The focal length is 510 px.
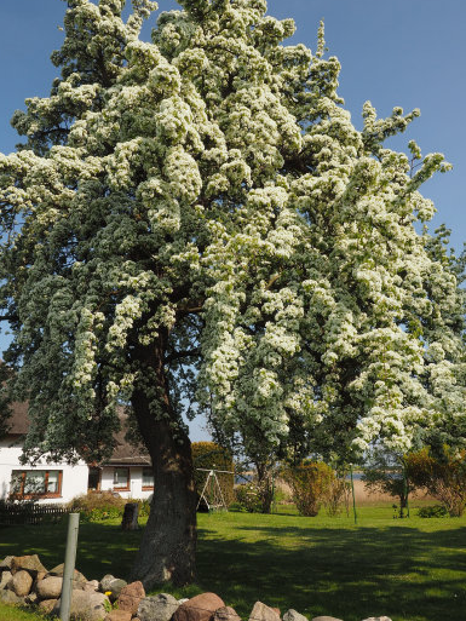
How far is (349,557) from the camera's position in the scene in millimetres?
17261

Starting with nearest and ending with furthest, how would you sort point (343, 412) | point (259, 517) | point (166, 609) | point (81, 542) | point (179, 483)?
point (166, 609), point (343, 412), point (179, 483), point (81, 542), point (259, 517)

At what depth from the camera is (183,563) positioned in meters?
13.0

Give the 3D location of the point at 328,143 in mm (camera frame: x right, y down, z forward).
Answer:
(2791, -4878, 14672)

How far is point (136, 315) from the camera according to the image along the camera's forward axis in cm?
1156

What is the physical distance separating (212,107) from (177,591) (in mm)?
13151

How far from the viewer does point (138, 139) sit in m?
12.4

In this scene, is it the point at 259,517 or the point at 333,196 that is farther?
the point at 259,517

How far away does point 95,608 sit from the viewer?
9637 mm

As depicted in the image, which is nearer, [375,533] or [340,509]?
[375,533]

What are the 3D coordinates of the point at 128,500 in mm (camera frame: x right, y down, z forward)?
(-7943, 14490, 38747)

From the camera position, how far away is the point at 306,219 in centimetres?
1391

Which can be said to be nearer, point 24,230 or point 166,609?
point 166,609

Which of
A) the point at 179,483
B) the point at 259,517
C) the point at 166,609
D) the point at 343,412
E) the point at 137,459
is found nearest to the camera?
the point at 166,609

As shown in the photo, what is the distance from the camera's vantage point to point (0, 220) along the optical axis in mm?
14569

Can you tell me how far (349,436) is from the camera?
11.2 meters

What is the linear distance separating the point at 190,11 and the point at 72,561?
14.3m

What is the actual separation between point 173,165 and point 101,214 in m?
3.37

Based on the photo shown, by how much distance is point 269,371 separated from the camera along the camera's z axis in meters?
10.9

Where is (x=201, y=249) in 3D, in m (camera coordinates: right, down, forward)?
(-0.87, -1.68, 14.00)

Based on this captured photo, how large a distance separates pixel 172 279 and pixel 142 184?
2.58 metres

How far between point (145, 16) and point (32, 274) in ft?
41.0

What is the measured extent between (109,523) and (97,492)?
9.65 meters
